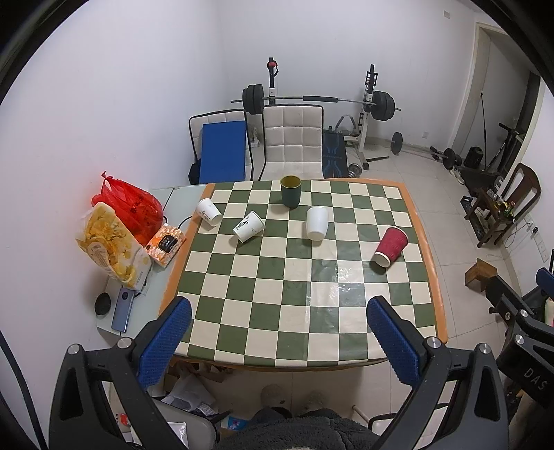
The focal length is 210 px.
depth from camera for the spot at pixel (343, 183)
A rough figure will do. 84 cm
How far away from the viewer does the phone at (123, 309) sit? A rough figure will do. 54 cm
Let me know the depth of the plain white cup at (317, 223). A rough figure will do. 64 cm
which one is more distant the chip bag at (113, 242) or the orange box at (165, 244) the orange box
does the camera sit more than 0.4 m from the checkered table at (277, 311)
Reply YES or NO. YES
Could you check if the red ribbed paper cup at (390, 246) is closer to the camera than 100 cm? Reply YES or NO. YES
